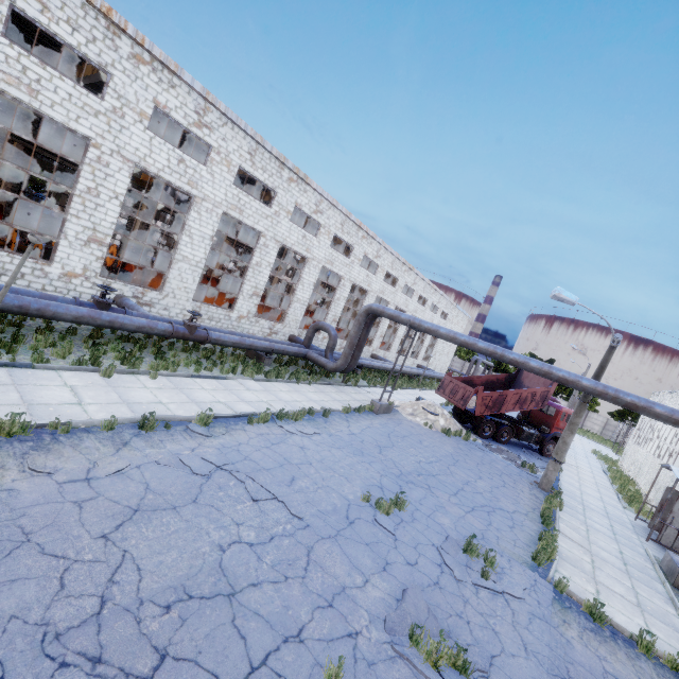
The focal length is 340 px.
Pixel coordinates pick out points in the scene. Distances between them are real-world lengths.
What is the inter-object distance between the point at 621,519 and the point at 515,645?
14.6 metres

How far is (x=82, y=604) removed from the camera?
158 inches

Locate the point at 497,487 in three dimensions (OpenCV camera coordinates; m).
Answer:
(6.34, 5.96, 13.67)

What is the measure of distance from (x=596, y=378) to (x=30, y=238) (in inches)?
751

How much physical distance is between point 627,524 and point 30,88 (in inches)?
1158

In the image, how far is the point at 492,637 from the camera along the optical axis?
5957 millimetres

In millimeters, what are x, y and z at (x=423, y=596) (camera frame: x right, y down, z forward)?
(1556, 4745, 6262)

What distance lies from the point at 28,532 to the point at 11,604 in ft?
3.57

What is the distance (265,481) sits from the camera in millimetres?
7855

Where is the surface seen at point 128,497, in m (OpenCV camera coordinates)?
(-3.65, 2.73, 5.89)

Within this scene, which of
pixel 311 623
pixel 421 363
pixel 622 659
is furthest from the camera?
pixel 421 363

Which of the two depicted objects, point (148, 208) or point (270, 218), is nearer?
point (270, 218)

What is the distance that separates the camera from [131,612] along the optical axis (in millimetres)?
4133

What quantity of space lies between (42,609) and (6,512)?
1.73 meters

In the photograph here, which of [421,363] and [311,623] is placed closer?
[311,623]

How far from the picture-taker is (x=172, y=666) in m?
3.77

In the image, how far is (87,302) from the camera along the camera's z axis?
12.1 m

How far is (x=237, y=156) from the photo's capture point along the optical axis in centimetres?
1772

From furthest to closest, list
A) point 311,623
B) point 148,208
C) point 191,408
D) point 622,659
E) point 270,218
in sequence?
point 148,208 > point 270,218 > point 191,408 > point 622,659 > point 311,623

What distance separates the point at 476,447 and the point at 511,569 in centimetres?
1117

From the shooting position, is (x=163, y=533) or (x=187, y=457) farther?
(x=187, y=457)

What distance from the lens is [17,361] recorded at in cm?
891

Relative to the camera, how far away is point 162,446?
25.3 ft
